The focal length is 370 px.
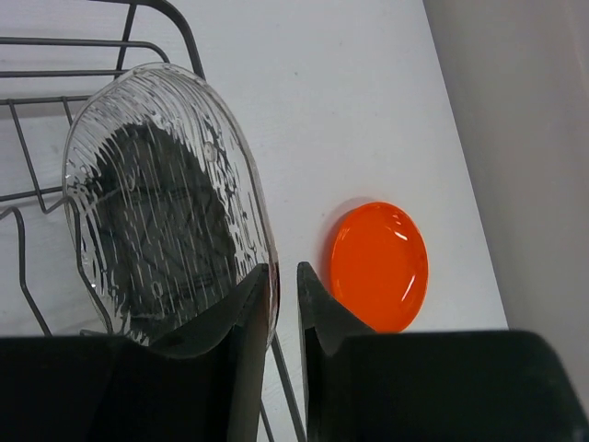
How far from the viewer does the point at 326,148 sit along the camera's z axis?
0.399 m

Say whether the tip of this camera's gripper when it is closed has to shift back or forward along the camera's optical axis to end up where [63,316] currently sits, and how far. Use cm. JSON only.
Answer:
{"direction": "forward", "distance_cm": 10.8}

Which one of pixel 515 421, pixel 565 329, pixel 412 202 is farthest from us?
pixel 565 329

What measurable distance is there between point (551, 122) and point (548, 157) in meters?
0.048

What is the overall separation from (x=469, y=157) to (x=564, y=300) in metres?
0.252

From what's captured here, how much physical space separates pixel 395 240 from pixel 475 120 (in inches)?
10.53

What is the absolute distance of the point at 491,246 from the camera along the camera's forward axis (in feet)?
1.862

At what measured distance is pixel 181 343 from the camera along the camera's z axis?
0.232 feet

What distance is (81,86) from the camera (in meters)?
0.277

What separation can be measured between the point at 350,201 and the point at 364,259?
0.067 m

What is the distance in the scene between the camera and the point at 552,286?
21.22 inches

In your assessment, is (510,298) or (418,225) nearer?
(418,225)

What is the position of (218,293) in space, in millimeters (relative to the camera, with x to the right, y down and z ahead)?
(-39, 35, 184)

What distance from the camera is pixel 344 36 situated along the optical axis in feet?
1.410

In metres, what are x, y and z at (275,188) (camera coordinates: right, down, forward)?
(-0.020, -0.035, 0.361)

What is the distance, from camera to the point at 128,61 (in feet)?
0.973

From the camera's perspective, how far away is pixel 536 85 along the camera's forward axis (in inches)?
19.00

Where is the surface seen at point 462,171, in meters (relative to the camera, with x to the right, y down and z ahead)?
(0.244, -0.076, 0.532)

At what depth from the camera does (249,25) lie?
0.362m

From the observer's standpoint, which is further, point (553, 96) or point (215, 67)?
point (553, 96)

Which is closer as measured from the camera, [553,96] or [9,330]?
[9,330]

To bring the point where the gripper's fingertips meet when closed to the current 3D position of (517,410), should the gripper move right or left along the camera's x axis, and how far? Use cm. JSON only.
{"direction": "right", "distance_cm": 2.3}

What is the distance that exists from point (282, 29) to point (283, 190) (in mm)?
172

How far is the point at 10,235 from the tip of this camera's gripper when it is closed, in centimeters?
21.3

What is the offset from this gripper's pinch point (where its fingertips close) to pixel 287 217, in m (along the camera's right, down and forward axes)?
(-0.003, -0.025, 0.216)

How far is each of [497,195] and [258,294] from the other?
0.561 metres

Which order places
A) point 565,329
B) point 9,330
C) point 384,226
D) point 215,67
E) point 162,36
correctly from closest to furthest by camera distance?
point 9,330 → point 162,36 → point 215,67 → point 384,226 → point 565,329
